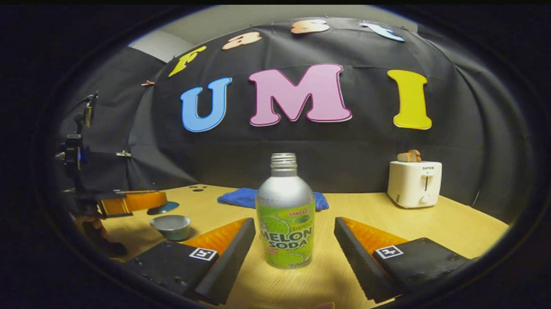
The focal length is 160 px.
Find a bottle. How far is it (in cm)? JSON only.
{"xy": [284, 195], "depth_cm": 17.4}
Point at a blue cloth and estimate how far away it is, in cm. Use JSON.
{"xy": [242, 197], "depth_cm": 51.1}
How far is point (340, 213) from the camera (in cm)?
40.0
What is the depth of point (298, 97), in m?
0.589
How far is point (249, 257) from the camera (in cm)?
20.7
